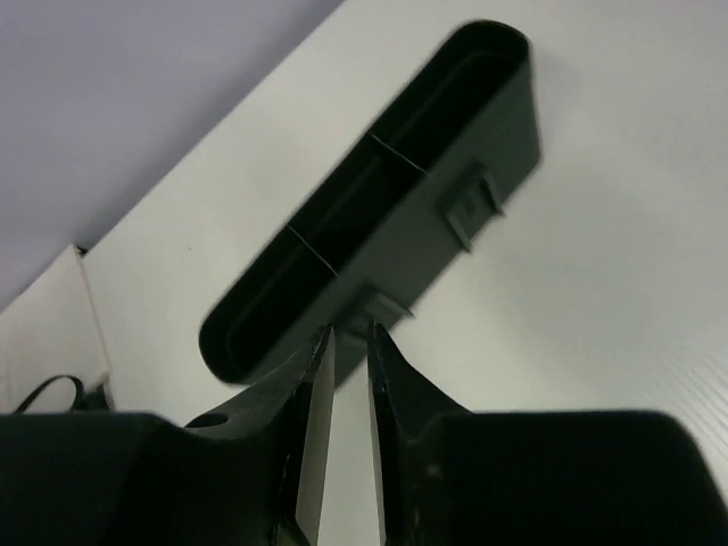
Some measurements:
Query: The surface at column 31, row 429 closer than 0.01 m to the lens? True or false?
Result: false
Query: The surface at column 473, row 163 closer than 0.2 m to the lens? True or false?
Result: false
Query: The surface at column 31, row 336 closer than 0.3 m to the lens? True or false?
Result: false
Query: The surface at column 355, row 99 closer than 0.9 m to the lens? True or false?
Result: true
